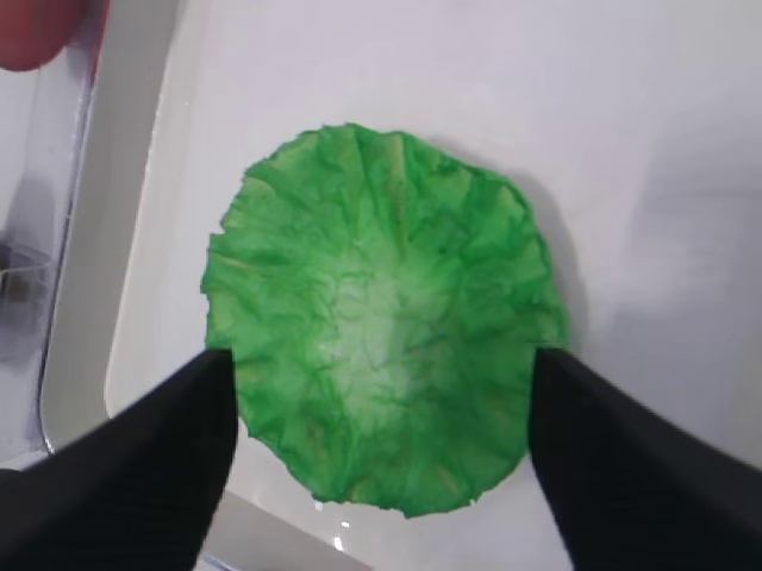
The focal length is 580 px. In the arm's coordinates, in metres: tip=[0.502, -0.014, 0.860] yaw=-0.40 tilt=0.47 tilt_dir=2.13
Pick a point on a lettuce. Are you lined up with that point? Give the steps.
Lettuce: pixel (381, 363)
Going straight down, the gripper lands at: (452, 332)
Error right in the image ≈ -0.023 m
Error up in the image ≈ -0.013 m
Image right, in the arm's axes = (cos(yaw), sin(yaw)) = (cos(-0.40), sin(-0.40)) = (0.921, -0.389)
Image up, in the arm's axes = (-sin(yaw), cos(yaw)) = (0.389, 0.921)
Move = error right × image right + error up × image up = -0.023 × (0.921, -0.389) + (-0.013) × (0.389, 0.921) = (-0.026, -0.003) m
Target = tip + move = (0.502, -0.014) + (-0.026, -0.003) = (0.476, -0.017) m
Distance to move = √((-0.026)² + (-0.003)²) = 0.026 m
Lined up (within 0.02 m)? 0.026 ≥ 0.02, so no
